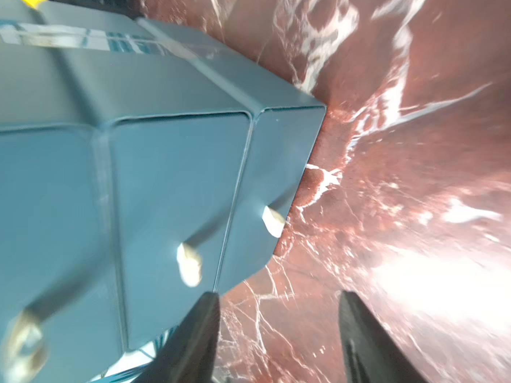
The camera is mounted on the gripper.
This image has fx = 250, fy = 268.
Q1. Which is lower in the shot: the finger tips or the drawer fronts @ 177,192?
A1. the finger tips

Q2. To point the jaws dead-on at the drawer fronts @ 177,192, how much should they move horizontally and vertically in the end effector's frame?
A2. left 2.1 inches / up 0.7 inches

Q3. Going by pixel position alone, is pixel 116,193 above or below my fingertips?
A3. above

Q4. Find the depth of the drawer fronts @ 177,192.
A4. 5.1 inches

